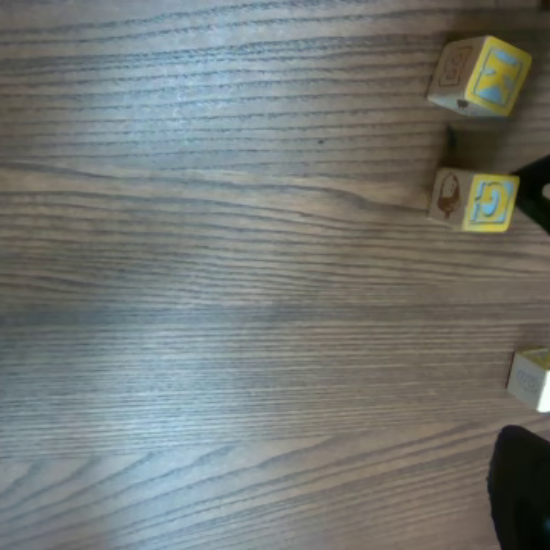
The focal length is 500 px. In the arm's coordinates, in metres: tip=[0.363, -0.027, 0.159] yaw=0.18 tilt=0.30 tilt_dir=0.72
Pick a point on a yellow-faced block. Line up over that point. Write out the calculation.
Yellow-faced block: at (472, 199)
Spot straight below the gripper: (138, 245)
Offset right in the picture ≈ 0.169 m
Offset up in the picture ≈ 0.023 m
Picture right, in the arm's axes = (cos(yaw), sin(yaw)) = (cos(0.18), sin(0.18)) = (0.984, 0.179)
Picture up, in the arm's axes = (-sin(yaw), cos(yaw)) = (-0.179, 0.984)
Move = offset right × picture right + offset up × picture up = 0.169 × (0.984, 0.179) + 0.023 × (-0.179, 0.984) = (0.162, 0.053) m
Target = tip + move = (0.363, -0.027) + (0.162, 0.053) = (0.525, 0.026) m
Length of the move = √(0.162² + 0.053²) = 0.170 m
Lined up before the move (within 0.02 m)? 0.170 ≥ 0.02, so no
